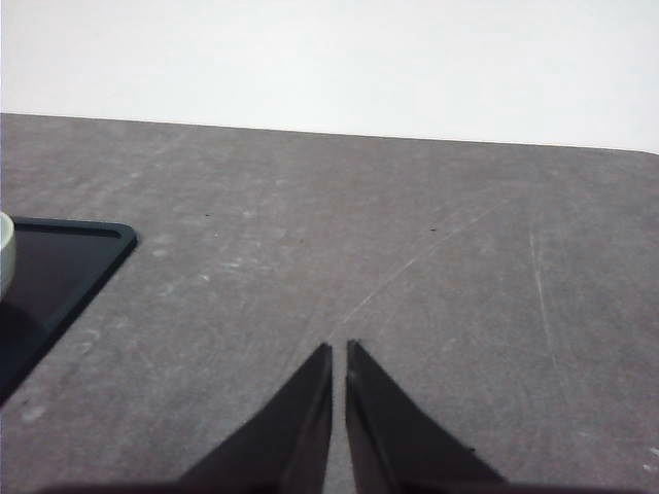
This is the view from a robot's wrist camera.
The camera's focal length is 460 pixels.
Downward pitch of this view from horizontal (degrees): 31
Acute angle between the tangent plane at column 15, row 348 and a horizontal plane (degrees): 7
